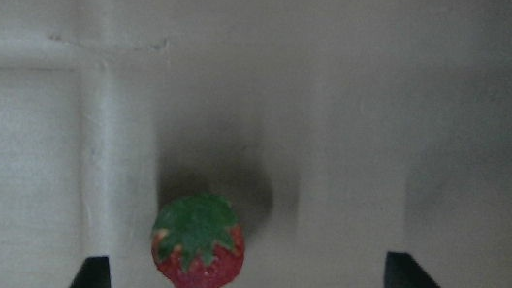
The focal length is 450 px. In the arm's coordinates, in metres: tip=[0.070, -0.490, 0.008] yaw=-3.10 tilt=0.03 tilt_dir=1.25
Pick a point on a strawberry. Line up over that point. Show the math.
Strawberry: pixel (197, 244)
Where the gripper would land: (243, 252)
Error right in the image ≈ -0.016 m
Error up in the image ≈ 0.016 m
Image right, in the arm's axes = (cos(yaw), sin(yaw)) = (cos(-3.10), sin(-3.10)) = (-0.999, -0.042)
Image up, in the arm's axes = (-sin(yaw), cos(yaw)) = (0.042, -0.999)
Move = error right × image right + error up × image up = -0.016 × (-0.999, -0.042) + 0.016 × (0.042, -0.999) = (0.017, -0.015) m
New position = tip + move = (0.070, -0.490) + (0.017, -0.015) = (0.087, -0.505) m
Distance to move = √(0.017² + (-0.015)²) = 0.023 m
Lined up already (within 0.02 m)? 0.023 ≥ 0.02, so no
